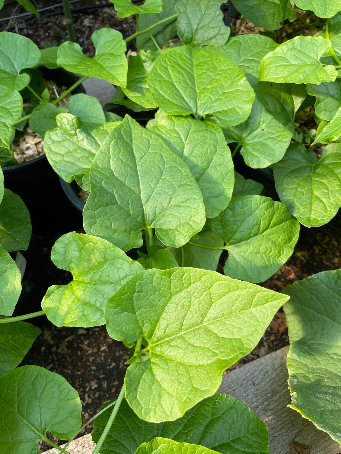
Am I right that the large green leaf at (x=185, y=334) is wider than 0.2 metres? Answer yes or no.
No
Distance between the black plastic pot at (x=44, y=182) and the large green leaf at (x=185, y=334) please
0.297 metres
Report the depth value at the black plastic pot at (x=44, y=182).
0.640 metres
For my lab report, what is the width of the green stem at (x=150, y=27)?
0.003 metres
